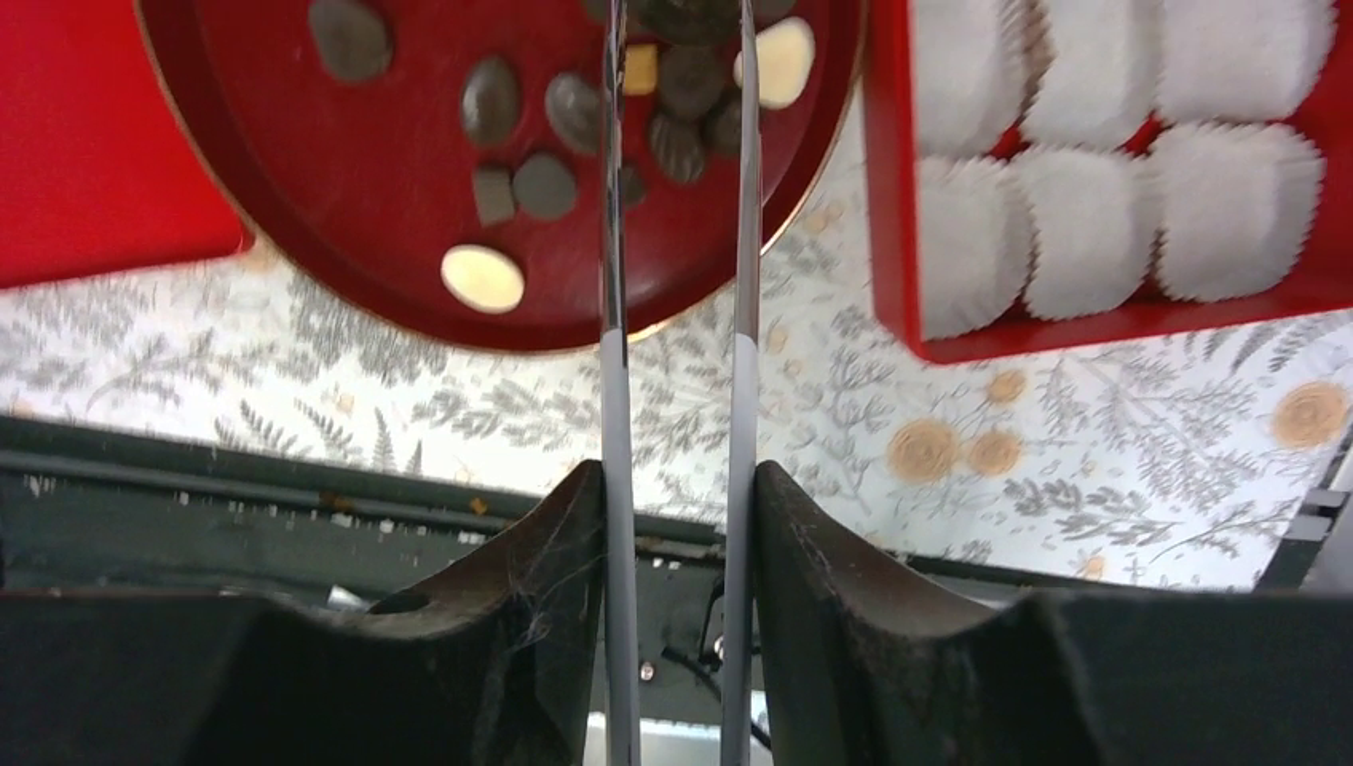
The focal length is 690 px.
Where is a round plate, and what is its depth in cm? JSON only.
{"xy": [340, 160], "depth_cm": 32.4}
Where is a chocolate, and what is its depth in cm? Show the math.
Pixel: (490, 96)
Endpoints: (491, 56), (491, 144)
Size in the image = 144 − 56 = 88 px
True size ≈ 3.6 cm
Distance = focal length × true size / size in the image = 690 × 3.6 / 88 = 28.2 cm
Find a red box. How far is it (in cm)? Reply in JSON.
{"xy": [1312, 291], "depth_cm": 31.3}
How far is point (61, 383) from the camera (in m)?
0.364
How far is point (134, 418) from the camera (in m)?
0.372
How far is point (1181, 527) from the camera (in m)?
0.405
